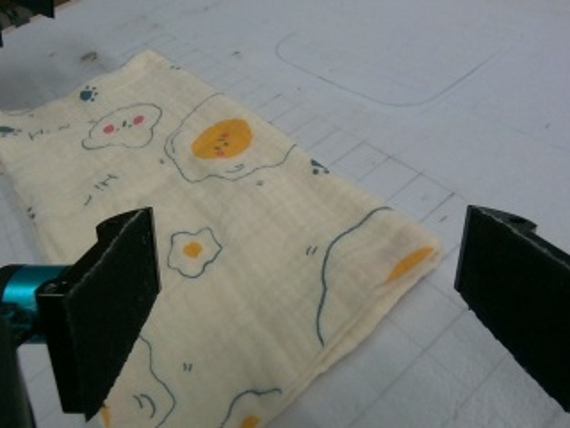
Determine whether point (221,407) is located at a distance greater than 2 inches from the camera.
Yes.
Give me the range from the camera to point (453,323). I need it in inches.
5.9 inches.
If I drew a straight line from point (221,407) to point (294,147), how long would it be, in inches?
5.0 inches.
